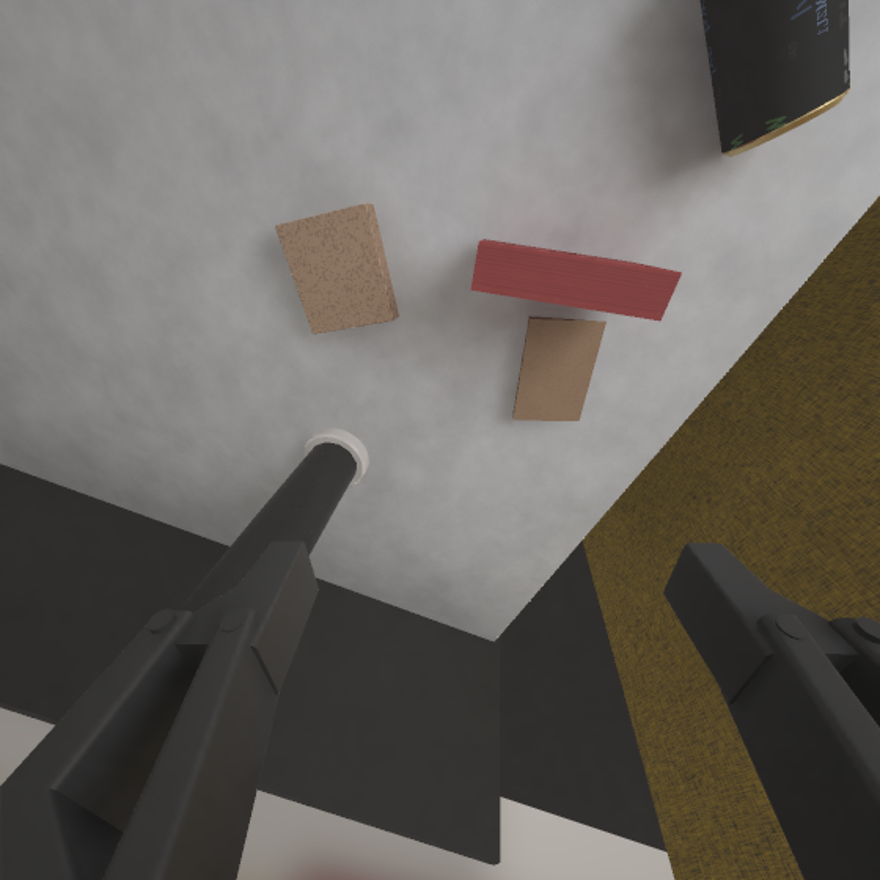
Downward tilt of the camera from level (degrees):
59
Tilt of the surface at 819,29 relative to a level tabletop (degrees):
8
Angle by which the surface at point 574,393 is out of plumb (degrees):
79
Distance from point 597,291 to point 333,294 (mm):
256
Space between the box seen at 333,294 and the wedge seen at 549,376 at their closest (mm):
142
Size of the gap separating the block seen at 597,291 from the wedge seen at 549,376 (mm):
23
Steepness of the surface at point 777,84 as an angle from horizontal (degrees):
29
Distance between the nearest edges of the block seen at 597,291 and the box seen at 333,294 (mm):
91
